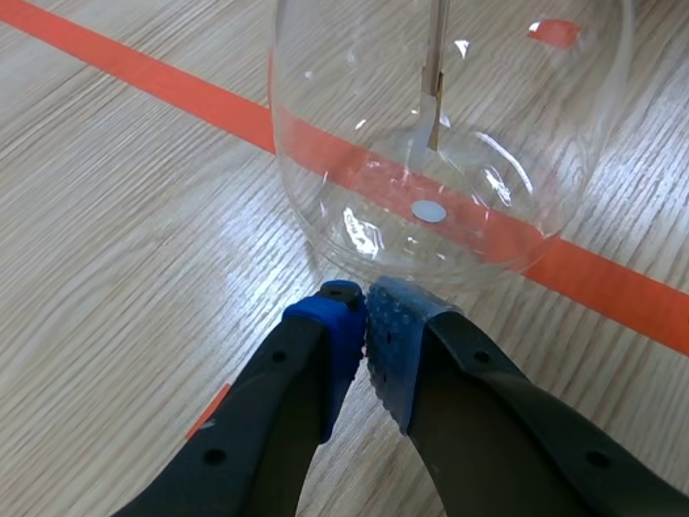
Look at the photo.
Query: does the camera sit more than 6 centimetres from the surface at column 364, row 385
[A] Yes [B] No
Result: A
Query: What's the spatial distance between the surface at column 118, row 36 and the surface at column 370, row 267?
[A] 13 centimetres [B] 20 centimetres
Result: B
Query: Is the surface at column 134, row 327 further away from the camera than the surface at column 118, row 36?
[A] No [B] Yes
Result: A
